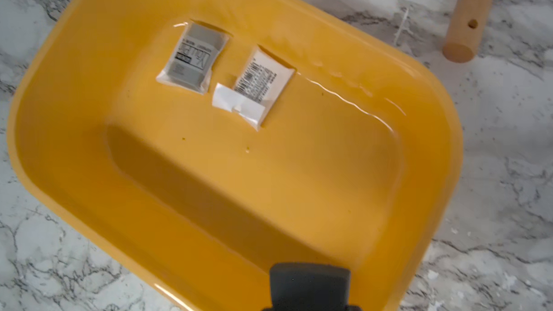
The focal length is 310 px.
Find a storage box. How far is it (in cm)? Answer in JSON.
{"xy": [63, 146], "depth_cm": 20.1}
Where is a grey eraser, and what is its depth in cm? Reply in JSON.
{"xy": [309, 289], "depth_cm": 9.1}
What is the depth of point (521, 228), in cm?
20.5
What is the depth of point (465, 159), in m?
0.21
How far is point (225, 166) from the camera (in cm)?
22.7
